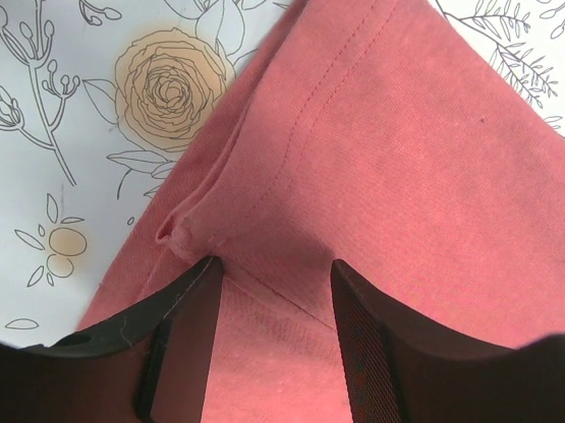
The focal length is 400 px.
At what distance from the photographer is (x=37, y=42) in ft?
0.395

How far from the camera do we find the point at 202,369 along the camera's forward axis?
116 millimetres

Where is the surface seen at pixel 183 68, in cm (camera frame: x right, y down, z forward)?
(-3.2, -4.6, 12.9)

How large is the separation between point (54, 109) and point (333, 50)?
0.092 m

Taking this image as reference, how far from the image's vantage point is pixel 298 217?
0.464 ft

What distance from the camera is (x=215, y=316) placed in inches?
5.44

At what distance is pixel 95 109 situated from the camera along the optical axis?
0.129 meters

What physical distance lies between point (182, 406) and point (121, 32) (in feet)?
0.360

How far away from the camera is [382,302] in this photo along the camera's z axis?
9.8 centimetres

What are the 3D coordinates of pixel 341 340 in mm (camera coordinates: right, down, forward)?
(18, 39, 120)

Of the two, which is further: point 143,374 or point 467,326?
point 467,326

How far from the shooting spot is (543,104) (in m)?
0.150

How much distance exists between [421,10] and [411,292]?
103 mm

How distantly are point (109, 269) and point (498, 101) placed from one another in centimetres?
15.3

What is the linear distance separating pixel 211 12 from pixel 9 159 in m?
0.081

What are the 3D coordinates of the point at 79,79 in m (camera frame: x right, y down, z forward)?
(-0.064, -0.042, 0.125)

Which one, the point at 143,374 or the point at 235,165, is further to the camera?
the point at 235,165

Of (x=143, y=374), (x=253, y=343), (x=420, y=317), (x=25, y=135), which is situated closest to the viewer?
(x=143, y=374)

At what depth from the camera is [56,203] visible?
13.5 cm

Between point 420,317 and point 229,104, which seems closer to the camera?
point 420,317

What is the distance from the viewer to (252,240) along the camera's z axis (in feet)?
0.468

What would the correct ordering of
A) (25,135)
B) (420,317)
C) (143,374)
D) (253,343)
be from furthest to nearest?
(253,343) → (25,135) → (420,317) → (143,374)
